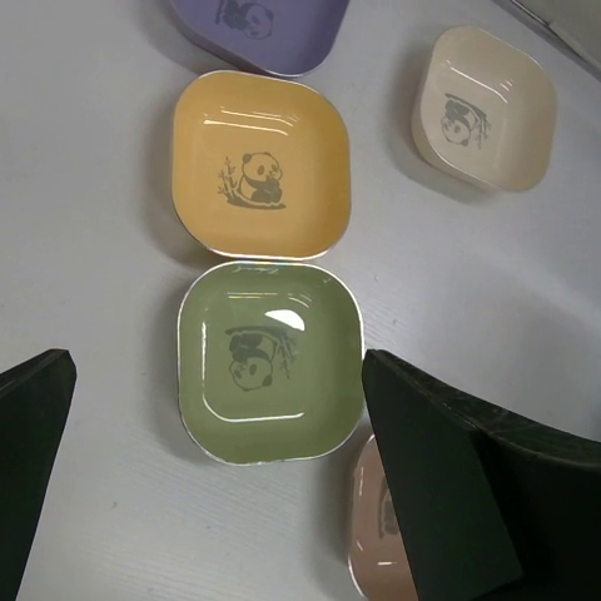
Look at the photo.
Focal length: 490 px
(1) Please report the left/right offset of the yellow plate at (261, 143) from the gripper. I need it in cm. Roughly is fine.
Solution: The side offset from the fingertips to the yellow plate at (261, 143) works out to 3 centimetres right.
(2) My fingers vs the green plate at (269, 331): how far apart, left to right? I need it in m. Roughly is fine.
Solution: Taken left-right from the claw, the green plate at (269, 331) is located 0.03 metres right.
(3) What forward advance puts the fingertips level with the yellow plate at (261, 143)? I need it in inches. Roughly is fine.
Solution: Along the gripper's pointing direction, the yellow plate at (261, 143) lies ahead of the fingertips by 11 inches.
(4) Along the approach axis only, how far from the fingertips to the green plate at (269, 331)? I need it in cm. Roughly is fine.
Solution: In the pointing direction, the distance still to close between the jaws and the green plate at (269, 331) is 15 centimetres.
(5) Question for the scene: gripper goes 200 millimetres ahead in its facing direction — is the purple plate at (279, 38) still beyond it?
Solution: yes
